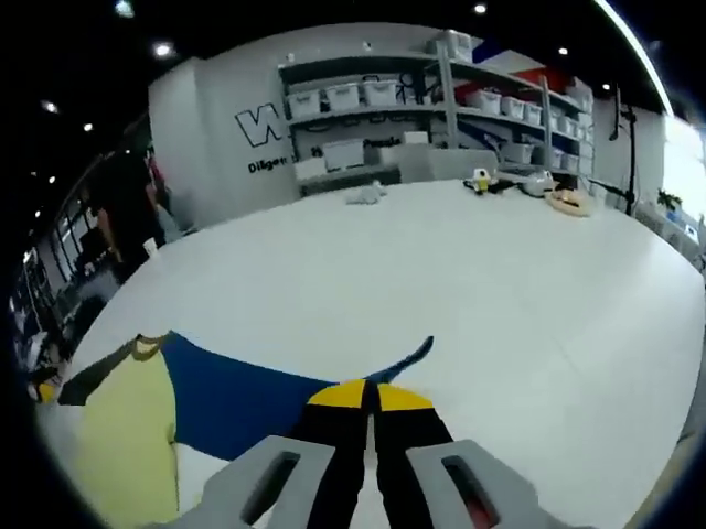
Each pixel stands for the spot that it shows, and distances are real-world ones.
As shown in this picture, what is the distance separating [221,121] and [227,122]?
8.9 centimetres

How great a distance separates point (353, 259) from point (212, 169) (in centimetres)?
248.2

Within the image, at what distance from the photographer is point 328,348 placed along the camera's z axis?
0.905ft

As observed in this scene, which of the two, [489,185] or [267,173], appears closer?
[489,185]

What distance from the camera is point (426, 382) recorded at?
219mm

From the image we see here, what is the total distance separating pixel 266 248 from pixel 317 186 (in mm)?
2012

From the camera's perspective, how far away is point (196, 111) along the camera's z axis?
147.9cm

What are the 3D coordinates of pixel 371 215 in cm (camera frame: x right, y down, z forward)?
(1.6, -17.4, 67.1)

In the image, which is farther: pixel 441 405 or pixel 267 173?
pixel 267 173

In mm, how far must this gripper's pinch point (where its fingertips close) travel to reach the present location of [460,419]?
123

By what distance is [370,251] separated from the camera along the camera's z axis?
47.5 centimetres

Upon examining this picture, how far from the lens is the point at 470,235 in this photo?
488 mm

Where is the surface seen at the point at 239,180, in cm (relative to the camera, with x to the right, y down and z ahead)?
(-142.5, -107.3, 221.3)

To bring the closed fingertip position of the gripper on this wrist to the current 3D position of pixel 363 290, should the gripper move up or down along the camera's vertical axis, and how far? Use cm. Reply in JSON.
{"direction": "up", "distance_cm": 3.1}

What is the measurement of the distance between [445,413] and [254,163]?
9.012 feet

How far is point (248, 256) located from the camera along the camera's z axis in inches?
21.47

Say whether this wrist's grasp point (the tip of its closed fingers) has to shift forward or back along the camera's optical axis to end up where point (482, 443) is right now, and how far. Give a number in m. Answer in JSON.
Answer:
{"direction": "forward", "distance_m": 0.022}

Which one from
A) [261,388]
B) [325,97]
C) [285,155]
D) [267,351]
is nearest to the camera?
[261,388]

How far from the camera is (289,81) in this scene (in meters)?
1.65

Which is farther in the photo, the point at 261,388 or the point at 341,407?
the point at 261,388

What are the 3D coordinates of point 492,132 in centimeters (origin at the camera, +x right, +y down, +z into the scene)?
(173.2, -194.6, 241.7)

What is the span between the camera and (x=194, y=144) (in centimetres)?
167.2

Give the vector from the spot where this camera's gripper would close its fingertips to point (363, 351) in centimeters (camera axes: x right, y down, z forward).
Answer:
(-1.4, 3.5, 14.0)

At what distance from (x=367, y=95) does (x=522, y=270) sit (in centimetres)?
196.0

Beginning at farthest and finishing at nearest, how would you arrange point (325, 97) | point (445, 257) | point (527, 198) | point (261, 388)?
point (325, 97)
point (527, 198)
point (445, 257)
point (261, 388)

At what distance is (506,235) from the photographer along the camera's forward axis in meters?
0.47

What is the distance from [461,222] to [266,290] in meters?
0.48
